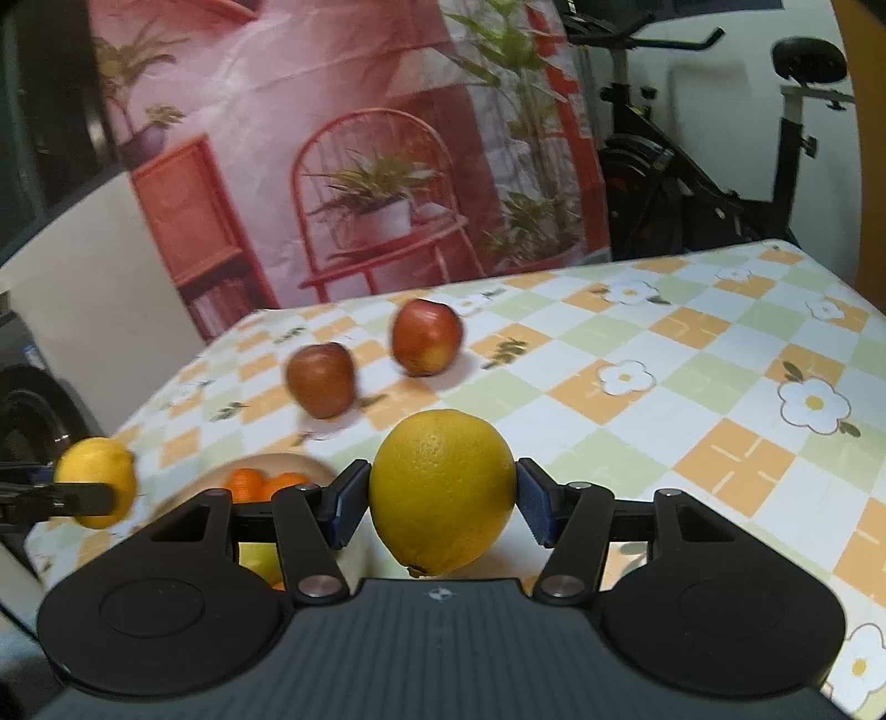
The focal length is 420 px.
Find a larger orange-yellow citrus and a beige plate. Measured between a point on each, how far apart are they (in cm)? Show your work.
Larger orange-yellow citrus: pixel (444, 476), depth ≈ 11.6 cm
Beige plate: pixel (272, 463), depth ≈ 26.9 cm
Gap across the image ≈ 12.5 cm
Depth gap = 26.9 - 11.6 = 15.3 cm
Distance = sqrt(gap across the image^2 + depth gap^2) = sqrt(12.5^2 + 15.3^2) = 19.8 cm
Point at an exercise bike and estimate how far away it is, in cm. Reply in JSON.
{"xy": [665, 206], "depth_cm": 107.0}
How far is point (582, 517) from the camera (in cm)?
7.9
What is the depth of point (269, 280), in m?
0.902
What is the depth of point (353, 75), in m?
0.790
